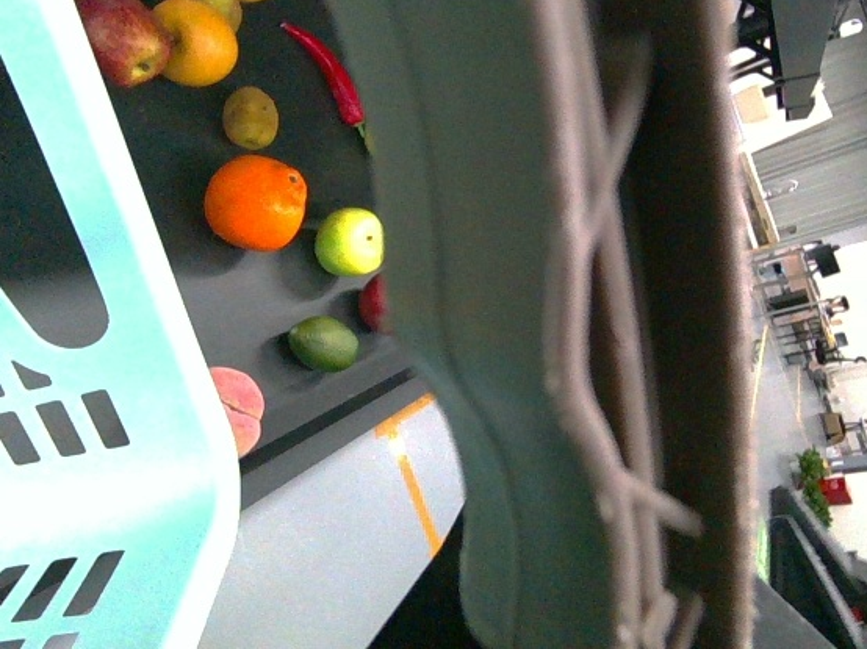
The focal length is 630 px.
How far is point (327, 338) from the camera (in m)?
0.640
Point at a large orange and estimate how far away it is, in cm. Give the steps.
Position in the image: (255, 196)
Edges: (209, 187), (302, 218)
Span in pixels = sqrt((302 - 209)**2 + (218 - 187)**2) = 98 px
Actual span ~ 8.7 cm
Distance from the camera = focal length * actual span / span in pixels = 630 * 8.7 / 98 = 55.9 cm
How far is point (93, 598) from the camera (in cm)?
21.1
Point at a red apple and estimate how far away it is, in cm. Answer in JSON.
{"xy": [130, 43], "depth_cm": 50.6}
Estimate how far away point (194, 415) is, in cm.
20.9
